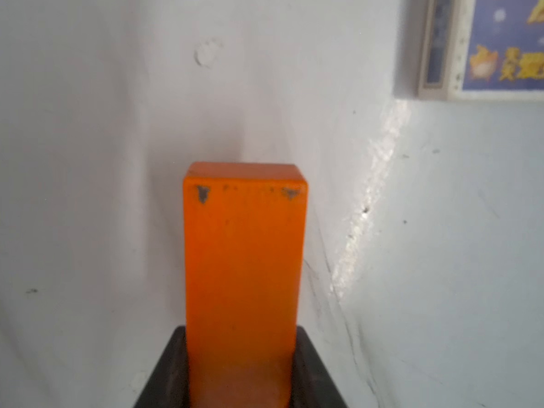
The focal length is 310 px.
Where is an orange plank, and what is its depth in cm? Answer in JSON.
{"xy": [244, 202], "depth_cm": 7.0}
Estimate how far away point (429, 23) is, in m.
0.100
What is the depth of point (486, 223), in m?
0.116
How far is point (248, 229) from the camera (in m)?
0.071
